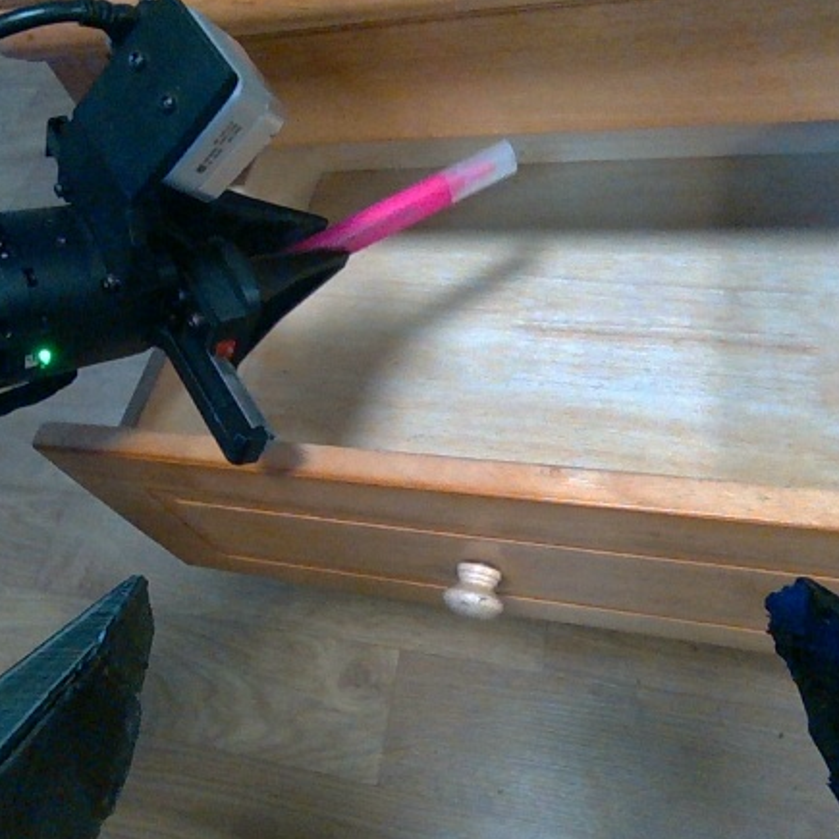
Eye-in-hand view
> Moving forward 7cm along where it's aimed, does the hand stay short of the drawer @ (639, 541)? Format: JSON
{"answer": true}
> In this picture, how far from the camera is the small round knob in cm? Roughly is fine. Format: JSON
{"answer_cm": 31}
> How far left or right of the fingertips is the small round knob in cm? Roughly is fine. Format: JSON Use signs: + is right.
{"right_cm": 3}
> L/R offset to the drawer from the tips in cm? Roughly is fine. Format: JSON Count right as positive.
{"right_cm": 8}
